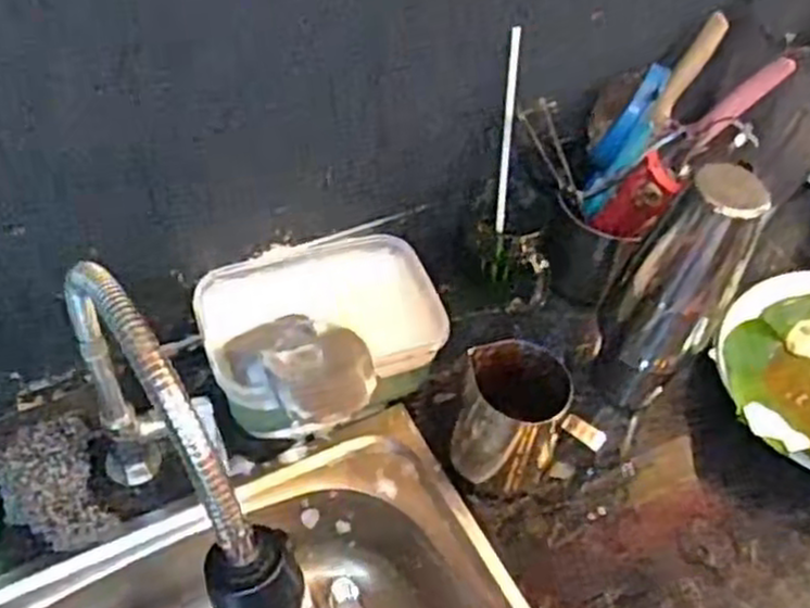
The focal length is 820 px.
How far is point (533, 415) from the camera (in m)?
0.633
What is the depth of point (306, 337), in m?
0.682
